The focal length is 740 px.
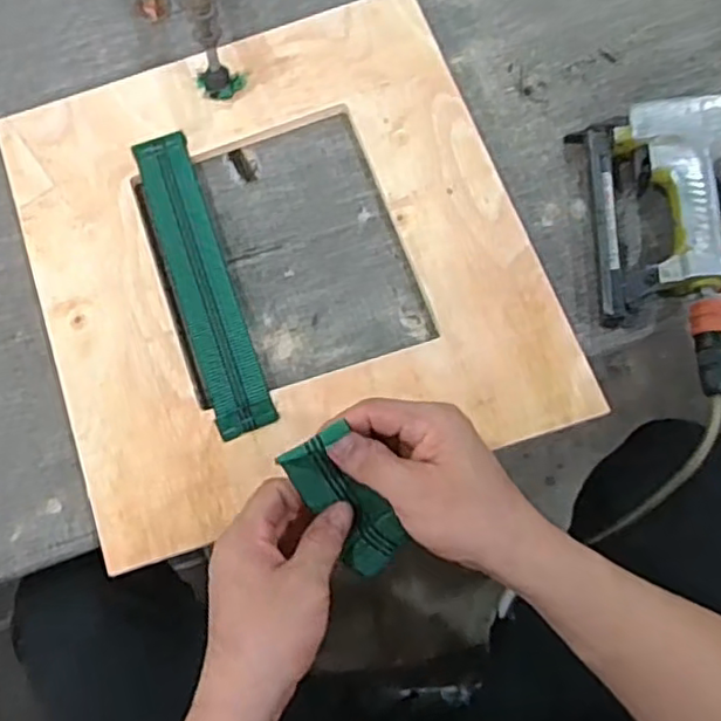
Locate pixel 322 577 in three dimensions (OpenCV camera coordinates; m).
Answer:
(-0.022, 0.128, 0.435)

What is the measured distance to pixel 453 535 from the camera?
0.420 m

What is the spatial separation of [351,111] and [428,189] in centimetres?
10.2

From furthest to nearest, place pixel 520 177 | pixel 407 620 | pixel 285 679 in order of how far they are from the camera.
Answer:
pixel 407 620, pixel 520 177, pixel 285 679

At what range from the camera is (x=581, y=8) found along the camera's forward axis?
2.314 feet

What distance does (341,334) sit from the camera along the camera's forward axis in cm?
62.0

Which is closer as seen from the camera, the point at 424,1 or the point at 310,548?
the point at 310,548

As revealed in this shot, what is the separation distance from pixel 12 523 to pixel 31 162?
1.022ft

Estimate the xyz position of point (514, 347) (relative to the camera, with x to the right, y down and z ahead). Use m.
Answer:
(0.124, -0.011, 0.598)

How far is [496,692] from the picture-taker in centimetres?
78.7

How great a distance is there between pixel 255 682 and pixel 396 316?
0.321 m

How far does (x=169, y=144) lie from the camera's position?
0.655m

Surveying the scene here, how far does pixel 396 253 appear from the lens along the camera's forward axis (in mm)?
641

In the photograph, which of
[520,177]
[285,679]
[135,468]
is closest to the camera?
[285,679]

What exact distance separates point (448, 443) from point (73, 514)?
320mm

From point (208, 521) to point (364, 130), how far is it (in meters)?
0.361

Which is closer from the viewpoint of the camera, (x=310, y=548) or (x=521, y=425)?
(x=310, y=548)

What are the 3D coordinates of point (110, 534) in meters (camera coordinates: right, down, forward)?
(-0.189, 0.132, 0.559)

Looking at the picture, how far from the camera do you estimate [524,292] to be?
616 mm

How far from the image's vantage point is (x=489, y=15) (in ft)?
2.301

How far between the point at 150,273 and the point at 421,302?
0.230 meters

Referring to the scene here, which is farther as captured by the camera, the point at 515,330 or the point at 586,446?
the point at 586,446

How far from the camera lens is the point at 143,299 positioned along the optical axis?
2.018 feet
